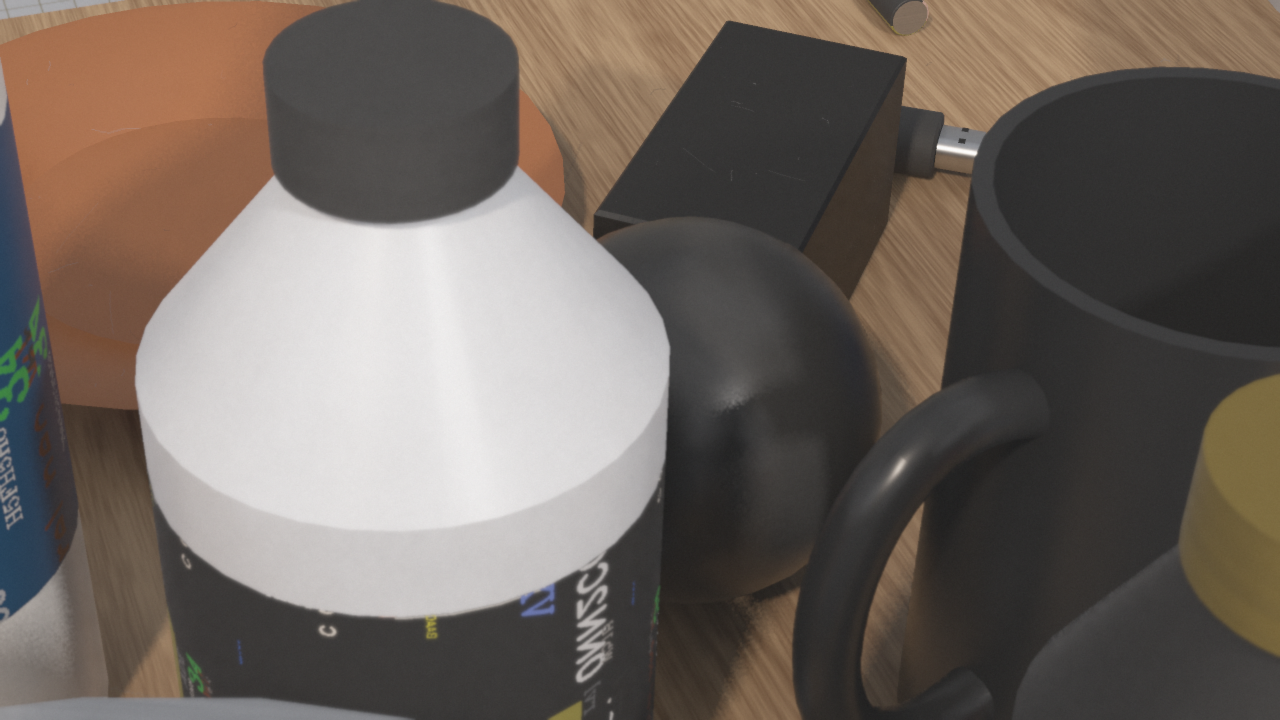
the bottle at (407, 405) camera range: 0.259 meters
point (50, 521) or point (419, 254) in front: Point (419, 254)
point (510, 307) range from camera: 0.263 meters
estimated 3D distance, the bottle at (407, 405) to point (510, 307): 0.017 meters
